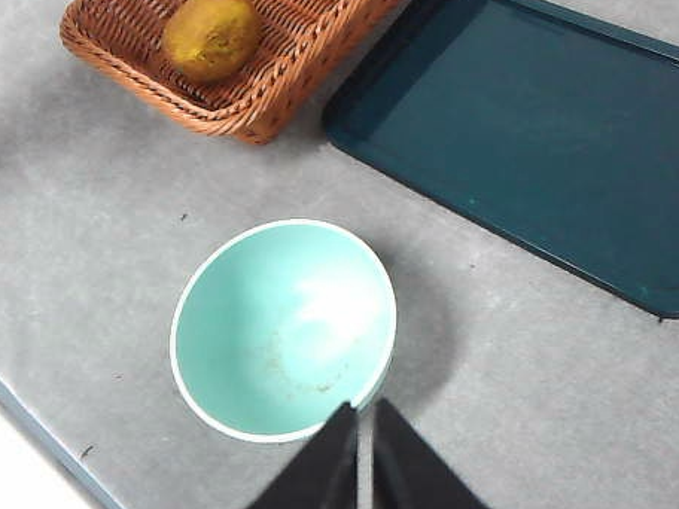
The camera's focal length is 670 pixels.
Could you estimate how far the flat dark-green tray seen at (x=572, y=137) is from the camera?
~40.7cm
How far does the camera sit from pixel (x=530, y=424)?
~34.3cm
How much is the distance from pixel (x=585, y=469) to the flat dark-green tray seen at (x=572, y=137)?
~19.6cm
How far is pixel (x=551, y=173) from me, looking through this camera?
~39.9cm
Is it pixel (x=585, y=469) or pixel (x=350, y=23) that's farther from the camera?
pixel (x=350, y=23)
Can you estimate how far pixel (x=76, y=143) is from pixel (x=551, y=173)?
~34.5cm
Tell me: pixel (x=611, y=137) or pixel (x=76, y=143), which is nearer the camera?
pixel (x=611, y=137)
